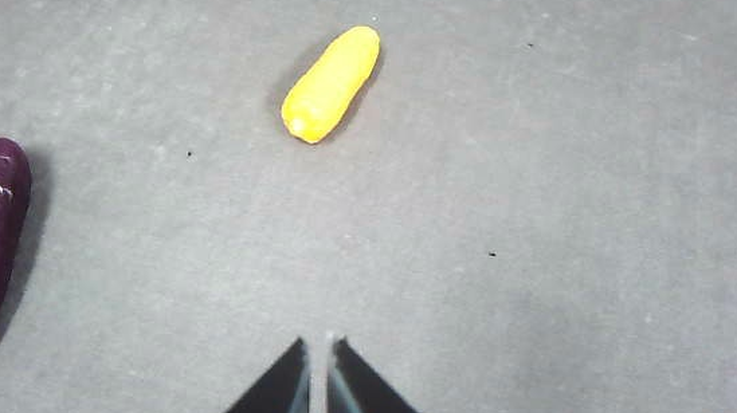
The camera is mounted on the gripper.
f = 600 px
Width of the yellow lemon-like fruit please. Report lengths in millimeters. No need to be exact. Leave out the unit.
43
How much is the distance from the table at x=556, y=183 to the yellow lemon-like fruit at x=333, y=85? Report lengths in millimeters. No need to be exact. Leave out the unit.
204
